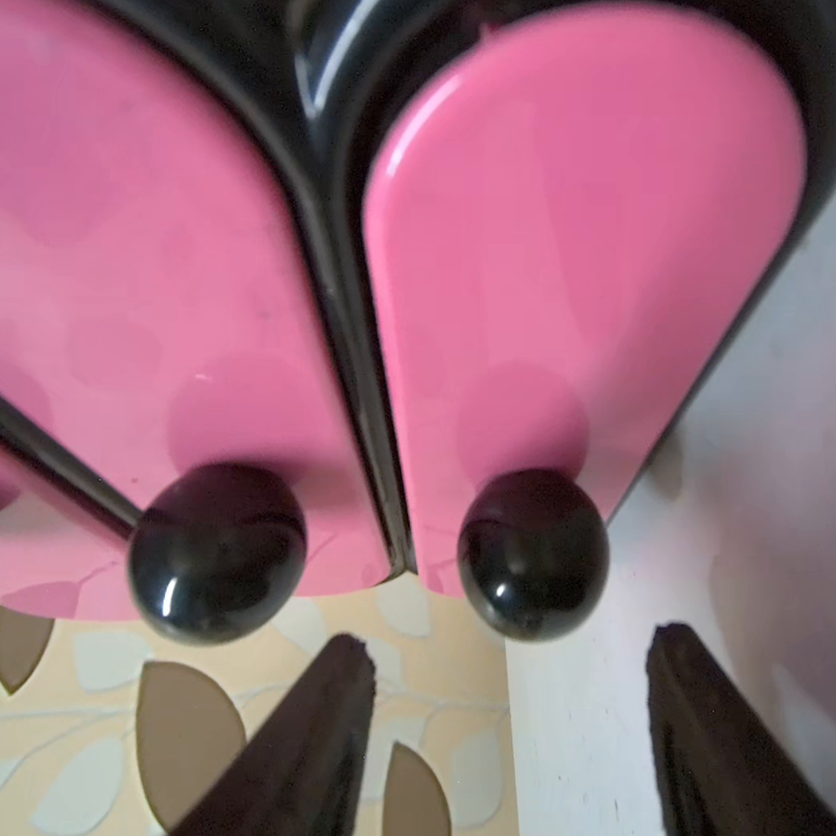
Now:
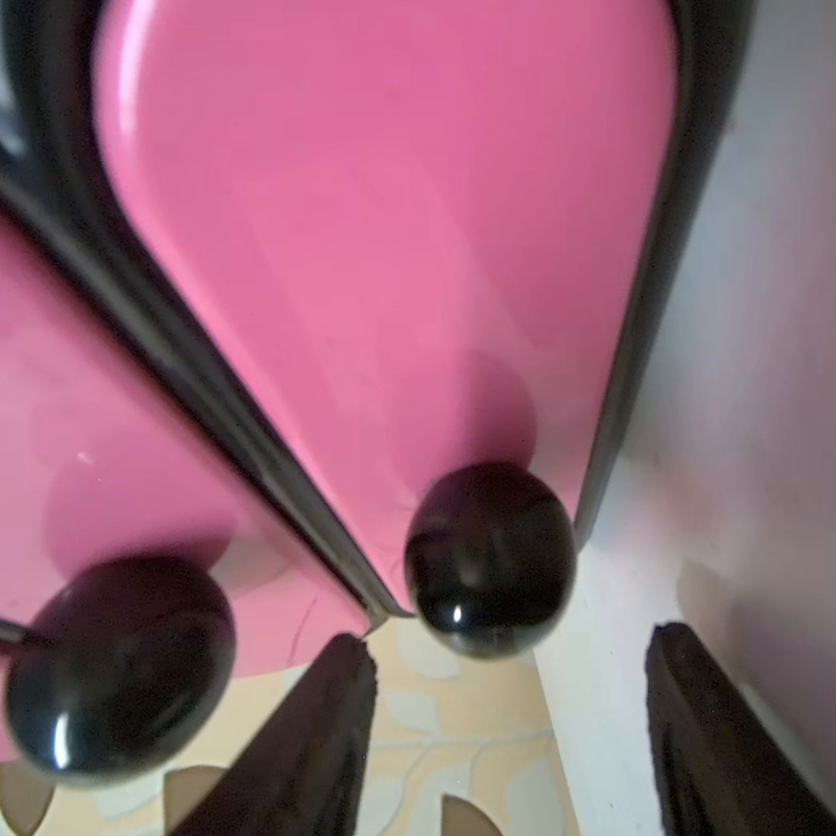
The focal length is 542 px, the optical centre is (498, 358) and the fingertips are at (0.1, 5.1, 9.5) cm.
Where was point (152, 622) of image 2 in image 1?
[248, 522]
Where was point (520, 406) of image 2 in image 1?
[579, 429]
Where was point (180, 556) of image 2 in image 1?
[273, 471]
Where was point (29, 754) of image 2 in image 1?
[141, 602]
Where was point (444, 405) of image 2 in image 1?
[520, 416]
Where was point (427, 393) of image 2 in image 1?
[510, 403]
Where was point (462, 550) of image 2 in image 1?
[513, 541]
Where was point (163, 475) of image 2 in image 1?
[290, 401]
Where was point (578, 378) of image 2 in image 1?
[635, 422]
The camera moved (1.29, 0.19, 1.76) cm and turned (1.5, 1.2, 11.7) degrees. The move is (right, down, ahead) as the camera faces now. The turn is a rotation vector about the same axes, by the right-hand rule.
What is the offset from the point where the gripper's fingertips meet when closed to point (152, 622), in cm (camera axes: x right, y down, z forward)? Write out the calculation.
In image 1: (248, 522)
Lens distortion: small
Without the rotation = (248, 522) rotated by (-1.5, -1.2, -11.7) degrees = (273, 589)
Disparity in x = 273 − 152 = 121 px
Pixels from centre = 273 − 498 = -225 px
Depth = (focal length × move right − pixels from centre × move ahead) ÷ disparity = (542 × 1.29 − (-225) × 1.76) ÷ 121 = (699.18 − (-396)) ÷ 121 = 1095.18 ÷ 121 = 9.1 cm
Right of the camera ≈ -5.8 cm
Down from the camera ≈ 4.1 cm
Offset = (right, down, depth) − fingertips = (-5.8, 4.1, 9.1) − (0.1, 5.1, 9.5) = (-5.9, -1.0, -0.4) cm
Between the fingers? no
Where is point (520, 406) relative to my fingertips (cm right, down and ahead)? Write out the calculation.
In image 1: (579, 429)
Lens distortion: small
Without the rotation = (579, 429) rotated by (-1.5, -1.2, -11.7) degrees = (582, 426)
Disparity in x = 582 − 520 = 62 px
Pixels from centre = 582 − 498 = 84 px
Depth = (focal length × move right − pixels from centre × move ahead) ÷ disparity = (542 × 1.29 − 84 × 1.76) ÷ 62 = (699.18 − 147.84) ÷ 62 = 551.34 ÷ 62 = 8.9 cm
Right of the camera = (x − centre x) × depth ÷ focal length = (520 − 498) × 8.9 ÷ 542 = 0.4 cm
Down from the camera = (y − centre y) × depth ÷ focal length = (406 − 358) × 8.9 ÷ 542 = 0.8 cm
Offset = (right, down, depth) − fingertips = (0.4, 0.8, 8.9) − (0.1, 5.1, 9.5) = (0.3, -4.3, -0.6) cm
Between the fingers? no
